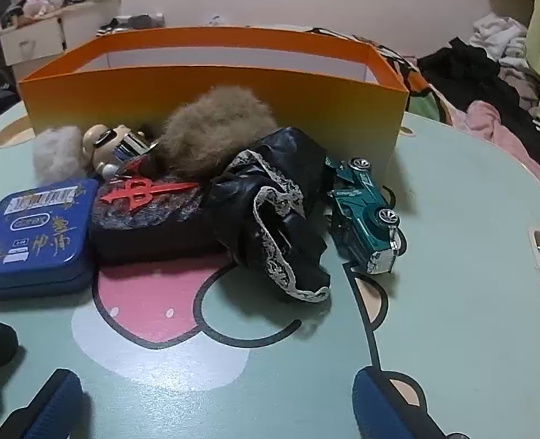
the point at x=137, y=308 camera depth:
136 mm
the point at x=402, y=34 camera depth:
1214 mm
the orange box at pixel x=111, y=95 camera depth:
174 mm
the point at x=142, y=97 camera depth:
176 mm
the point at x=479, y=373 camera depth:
121 mm
